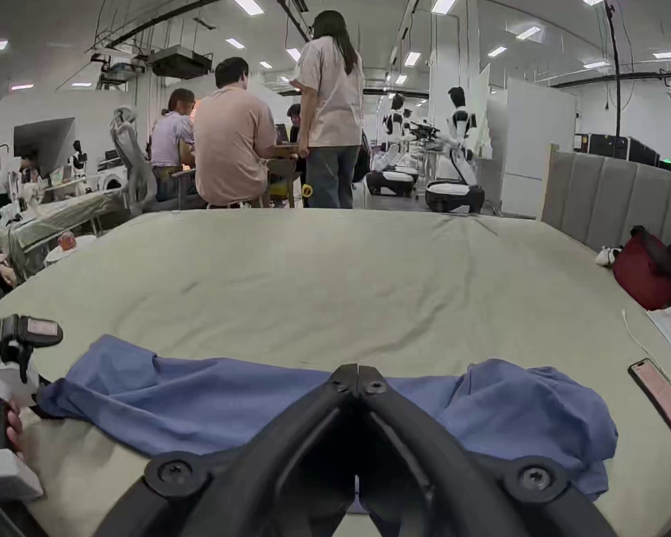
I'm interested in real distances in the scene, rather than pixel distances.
Can you estimate how far the point at column 452, row 474 is from the point at column 438, row 44? Roughly is fine.
22 feet.
How far away from the viewer does the point at column 438, row 44 sit? Roughly is fine.
13 feet.
From this vantage point, how far off is the point at column 293, row 29? Roughly is fine.
14 feet.
How far are the point at column 409, row 373 and the point at column 264, row 181 from each other? Roughly is fine.
5 feet.
How far off is the point at column 334, row 181 from whoever took this picture? Roughly is fine.
5 feet.
Who is nearer to the camera, the point at column 264, row 181 or the point at column 409, row 373?
The point at column 409, row 373.
